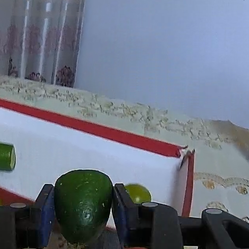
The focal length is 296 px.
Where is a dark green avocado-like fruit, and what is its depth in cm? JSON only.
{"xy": [83, 206], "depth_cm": 12.2}
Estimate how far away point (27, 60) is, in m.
1.238
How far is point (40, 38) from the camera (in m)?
1.237
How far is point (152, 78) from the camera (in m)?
1.162
